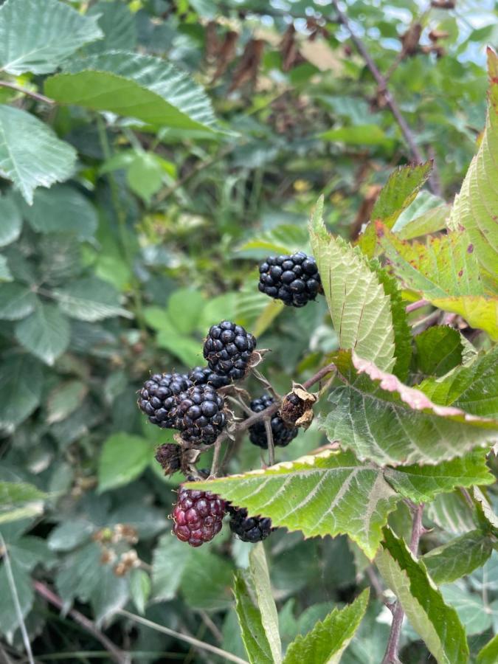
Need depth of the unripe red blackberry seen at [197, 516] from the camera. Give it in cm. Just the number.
21.3
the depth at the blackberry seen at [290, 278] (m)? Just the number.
0.236
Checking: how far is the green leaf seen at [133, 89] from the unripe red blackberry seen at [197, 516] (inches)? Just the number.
5.6
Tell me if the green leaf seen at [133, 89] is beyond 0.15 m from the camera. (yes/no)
Yes.
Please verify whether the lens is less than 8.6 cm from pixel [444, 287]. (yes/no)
No.
